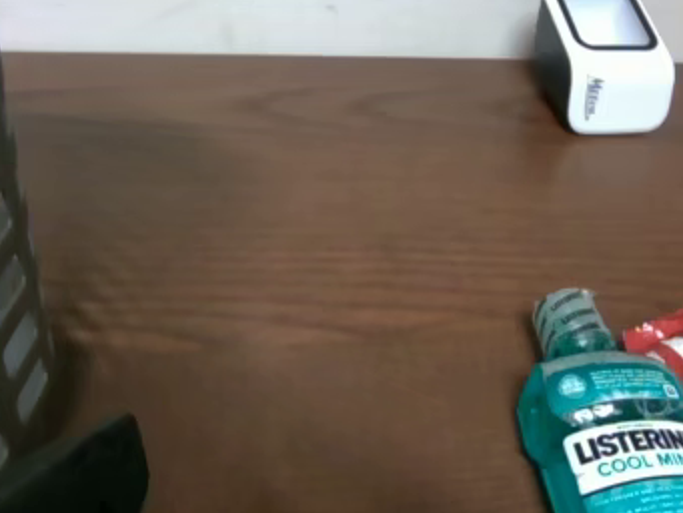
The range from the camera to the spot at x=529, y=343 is 31 cm.
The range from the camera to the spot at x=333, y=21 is 56 cm.
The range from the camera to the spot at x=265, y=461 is 27 cm.
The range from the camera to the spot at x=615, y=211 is 40 cm.
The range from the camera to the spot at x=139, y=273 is 36 cm.
